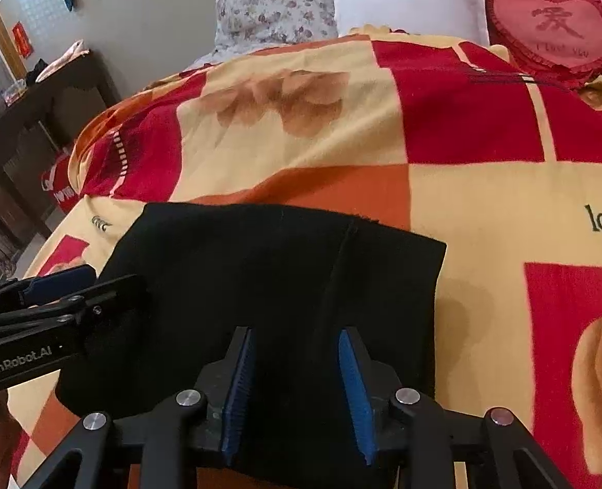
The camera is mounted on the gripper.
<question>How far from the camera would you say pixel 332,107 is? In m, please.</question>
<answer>Estimated at 0.276 meters.</answer>
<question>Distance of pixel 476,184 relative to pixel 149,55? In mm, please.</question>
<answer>Best guess: 1628 millimeters.</answer>
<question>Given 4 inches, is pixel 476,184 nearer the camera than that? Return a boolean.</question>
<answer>false</answer>
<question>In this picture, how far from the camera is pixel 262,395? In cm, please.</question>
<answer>That's 12.4 centimeters.</answer>
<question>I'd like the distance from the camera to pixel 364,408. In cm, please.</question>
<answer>I'd say 7.7 centimeters.</answer>
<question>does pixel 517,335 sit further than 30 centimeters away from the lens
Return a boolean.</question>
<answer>false</answer>
